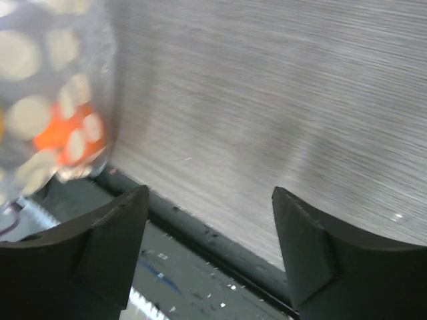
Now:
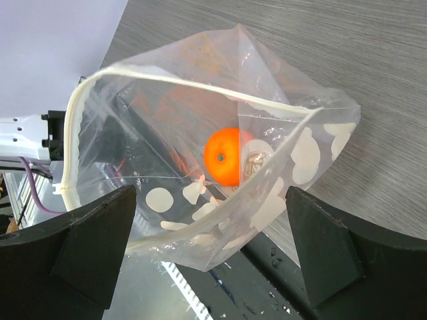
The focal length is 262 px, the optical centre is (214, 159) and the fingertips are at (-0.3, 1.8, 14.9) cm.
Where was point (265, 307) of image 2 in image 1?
[211, 289]
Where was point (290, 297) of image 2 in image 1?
[233, 272]
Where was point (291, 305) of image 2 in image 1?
[236, 281]
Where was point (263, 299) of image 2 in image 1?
[207, 282]
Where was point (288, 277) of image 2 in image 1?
[227, 251]
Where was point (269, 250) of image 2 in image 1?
[202, 228]
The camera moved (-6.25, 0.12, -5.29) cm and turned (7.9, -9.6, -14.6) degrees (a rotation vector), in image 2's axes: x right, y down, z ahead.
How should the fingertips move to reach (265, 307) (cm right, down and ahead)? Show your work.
In image 1: (211, 289)
Lens distortion: small
Corrected for the turn = (211, 289) rotated by (-7.9, 9.6, 14.6) degrees = (216, 338)
Shift in x = 216 − 265 = -49 px
Pixels from centre = 216 − 214 = 2 px
Depth = (focal length × move right − pixels from centre × move ahead) ÷ shift = (262 × (-6.25) − 2 × (-5.29)) ÷ (-49) = (-1637.5 − (-10.58)) ÷ (-49) = -1626.92 ÷ (-49) = 33.2 cm
Right of the camera = (x − centre x) × depth ÷ focal length = (265 − 214) × 33.2 ÷ 262 = 6.5 cm
Down from the camera = (y − centre y) × depth ÷ focal length = (307 − 159) × 33.2 ÷ 262 = 18.8 cm
Offset = (right, down, depth) − fingertips = (6.5, 18.8, 33.2) − (-0.3, 1.8, 14.9) = (6.8, 17.0, 18.3) cm
Between the fingers? no
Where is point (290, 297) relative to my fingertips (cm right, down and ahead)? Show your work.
In image 1: (233, 272)
Lens distortion: small
Corrected for the turn = (233, 272) rotated by (-7.9, 9.6, 14.6) degrees = (244, 327)
Shift in x = 244 − 290 = -46 px
Pixels from centre = 244 − 214 = 30 px
Depth = (focal length × move right − pixels from centre × move ahead) ÷ shift = (262 × (-6.25) − 30 × (-5.29)) ÷ (-46) = (-1637.5 − (-158.7)) ÷ (-46) = -1478.8 ÷ (-46) = 32.1 cm
Right of the camera ≈ 9.5 cm
Down from the camera ≈ 17.1 cm
Offset = (right, down, depth) − fingertips = (9.5, 17.1, 32.1) − (-0.3, 1.8, 14.9) = (9.8, 15.3, 17.2) cm
Between the fingers? no
